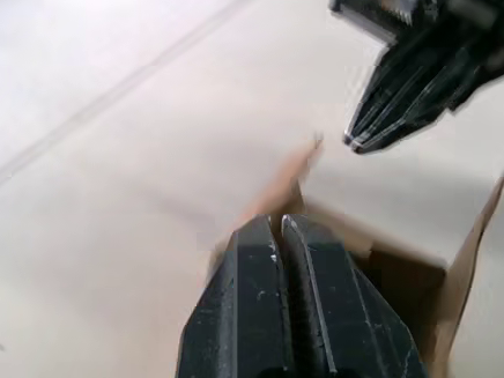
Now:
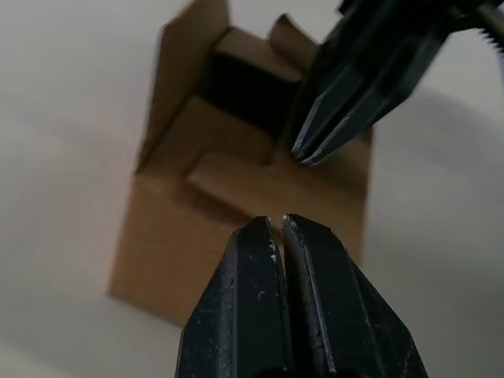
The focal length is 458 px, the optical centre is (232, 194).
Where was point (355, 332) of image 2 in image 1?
on the gripper
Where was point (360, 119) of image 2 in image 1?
moved
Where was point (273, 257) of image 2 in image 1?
on the gripper
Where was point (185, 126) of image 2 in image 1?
hidden
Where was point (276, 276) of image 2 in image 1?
on the gripper
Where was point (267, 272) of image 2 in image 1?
on the gripper
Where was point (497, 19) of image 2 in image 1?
moved
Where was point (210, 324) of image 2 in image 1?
on the gripper
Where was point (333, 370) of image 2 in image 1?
on the gripper
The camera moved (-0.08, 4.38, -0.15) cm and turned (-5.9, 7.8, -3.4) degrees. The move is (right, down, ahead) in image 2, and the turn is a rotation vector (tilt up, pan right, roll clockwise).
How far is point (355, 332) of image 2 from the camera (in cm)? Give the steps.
In image 1: it moves with the camera, so can't triangulate
Depth ≈ 6.1 cm
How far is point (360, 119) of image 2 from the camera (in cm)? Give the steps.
In image 1: it moved, so can't triangulate
Depth ≈ 13.1 cm
